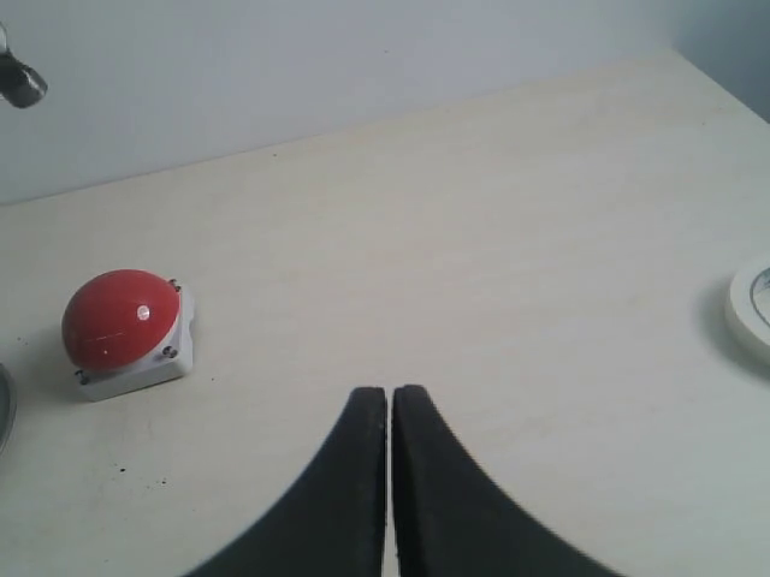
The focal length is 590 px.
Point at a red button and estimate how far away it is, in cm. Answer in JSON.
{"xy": [122, 313], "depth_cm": 43.8}
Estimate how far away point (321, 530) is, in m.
0.07
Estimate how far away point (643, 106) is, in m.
0.63
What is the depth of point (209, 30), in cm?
60.4
